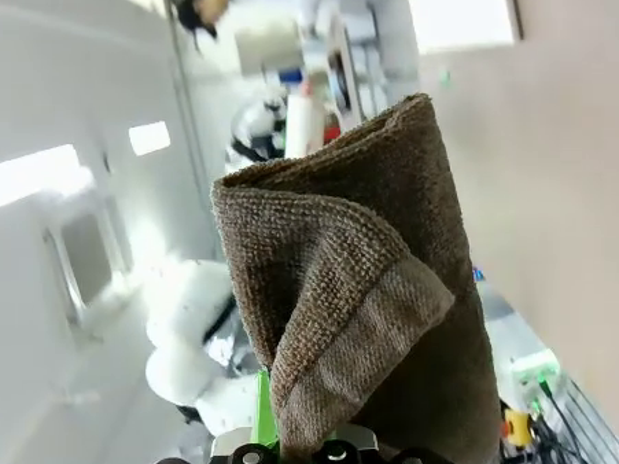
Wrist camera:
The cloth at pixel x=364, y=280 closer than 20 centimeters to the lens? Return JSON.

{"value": true}

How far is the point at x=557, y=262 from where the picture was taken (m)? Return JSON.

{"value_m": 0.467}

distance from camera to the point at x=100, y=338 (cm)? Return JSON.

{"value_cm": 293.5}

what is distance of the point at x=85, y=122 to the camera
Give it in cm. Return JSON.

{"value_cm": 329.0}

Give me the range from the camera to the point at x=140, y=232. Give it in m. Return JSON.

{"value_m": 3.935}

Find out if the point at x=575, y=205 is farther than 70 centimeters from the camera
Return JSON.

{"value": false}

